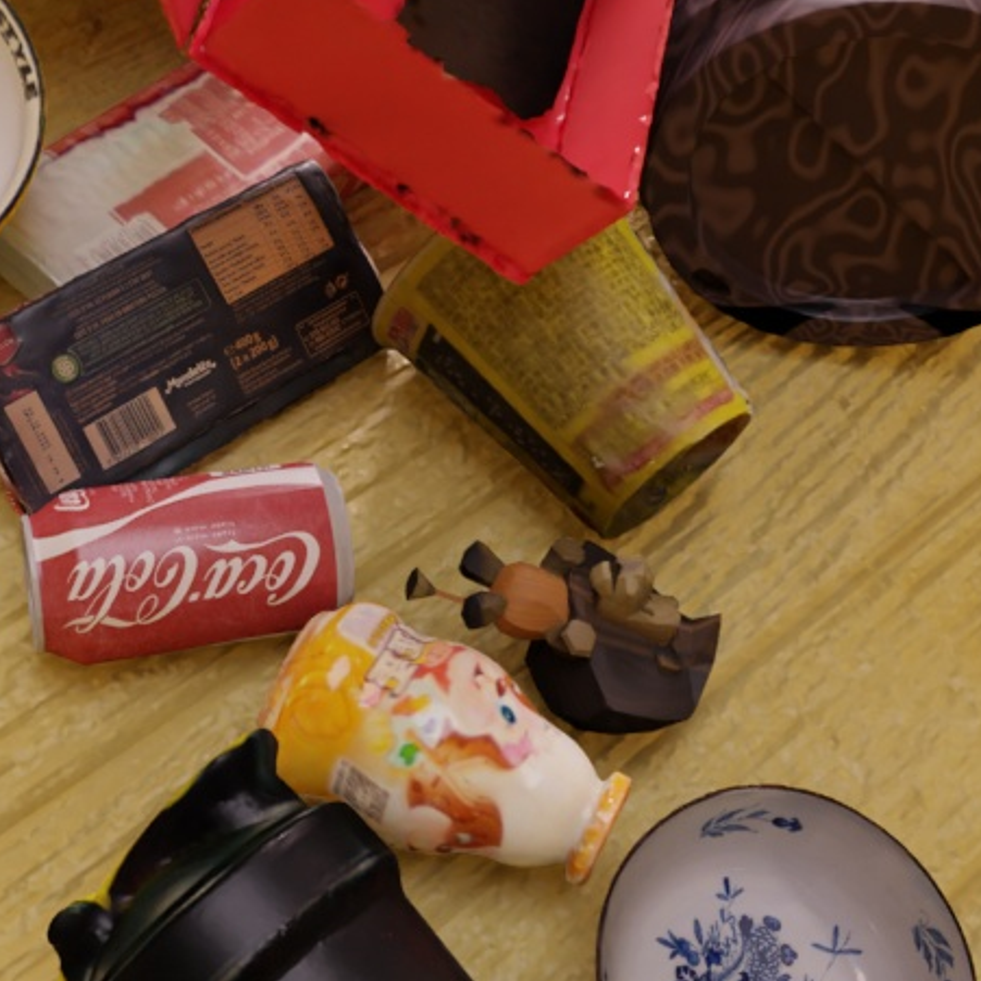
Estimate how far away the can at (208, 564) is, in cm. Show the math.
Edges: (27, 587), (351, 543)
Physical size ≈ 10.2 cm
Size in the image = √((351 − 27)² + (587 − 543)²) = 327 px
Focal length ≈ 2000 px
Distance from the camera = focal length × physical size ÷ size in the image = 2000 × 10.2 ÷ 327 = 62.4 cm
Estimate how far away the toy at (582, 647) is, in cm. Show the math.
Edges: (465, 549), (695, 711)
Physical size ≈ 8.9 cm
Size in the image = √((695 − 465)² + (711 − 549)²) = 281 px
Distance from the camera = focal length × physical size ÷ size in the image = 2000 × 8.9 ÷ 281 = 63.3 cm
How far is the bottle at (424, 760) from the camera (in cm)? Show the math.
Edges: (279, 671), (609, 834)
Physical size ≈ 11.0 cm
Size in the image = √((609 − 279)² + (834 − 671)²) = 368 px
Distance from the camera = focal length × physical size ÷ size in the image = 2000 × 11.0 ÷ 368 = 59.8 cm
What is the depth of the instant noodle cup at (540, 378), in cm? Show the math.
Edges: (431, 241), (696, 480)
Physical size ≈ 12.1 cm
Size in the image = √((696 − 431)² + (480 − 241)²) = 357 px
Distance from the camera = focal length × physical size ÷ size in the image = 2000 × 12.1 ÷ 357 = 67.8 cm
